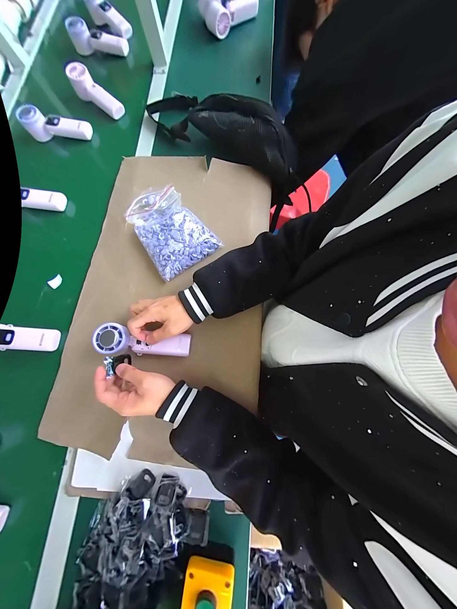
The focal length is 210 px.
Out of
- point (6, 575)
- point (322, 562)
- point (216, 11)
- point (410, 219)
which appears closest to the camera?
point (410, 219)

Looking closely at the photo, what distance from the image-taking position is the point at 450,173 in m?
0.16

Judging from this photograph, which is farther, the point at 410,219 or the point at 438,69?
the point at 438,69

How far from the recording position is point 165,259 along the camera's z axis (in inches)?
16.78

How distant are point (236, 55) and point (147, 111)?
38.7 cm

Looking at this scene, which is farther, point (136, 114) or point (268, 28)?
point (136, 114)

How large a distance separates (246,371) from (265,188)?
1.410ft

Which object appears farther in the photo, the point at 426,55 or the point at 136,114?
the point at 136,114

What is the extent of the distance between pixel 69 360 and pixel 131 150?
63.3 cm

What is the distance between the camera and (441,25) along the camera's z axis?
0.30 metres

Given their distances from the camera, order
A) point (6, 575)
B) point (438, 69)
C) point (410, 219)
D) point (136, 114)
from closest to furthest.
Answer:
point (410, 219)
point (438, 69)
point (6, 575)
point (136, 114)

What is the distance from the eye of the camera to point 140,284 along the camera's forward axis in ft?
1.43

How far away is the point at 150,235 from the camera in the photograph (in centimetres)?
44.2

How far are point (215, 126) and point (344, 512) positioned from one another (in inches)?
29.01

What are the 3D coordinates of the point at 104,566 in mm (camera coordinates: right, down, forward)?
(-179, 379, 306)

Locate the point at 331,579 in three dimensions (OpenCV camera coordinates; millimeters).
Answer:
(102, 273, 210)

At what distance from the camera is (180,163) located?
50.4 centimetres

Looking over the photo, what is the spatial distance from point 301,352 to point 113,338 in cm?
31.1

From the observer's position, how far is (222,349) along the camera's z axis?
43.2 centimetres

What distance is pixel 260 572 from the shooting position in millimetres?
524

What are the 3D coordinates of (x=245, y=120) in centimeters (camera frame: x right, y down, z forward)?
(3.8, -41.6, 47.8)

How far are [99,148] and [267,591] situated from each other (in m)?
1.25

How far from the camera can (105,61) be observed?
65.1 cm
